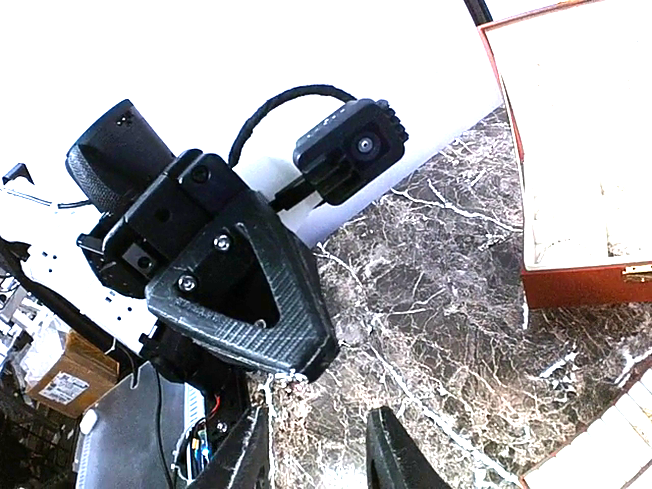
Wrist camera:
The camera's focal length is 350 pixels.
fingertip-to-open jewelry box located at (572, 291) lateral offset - Right by 23.4 cm.
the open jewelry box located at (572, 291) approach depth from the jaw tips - 15.6 cm.
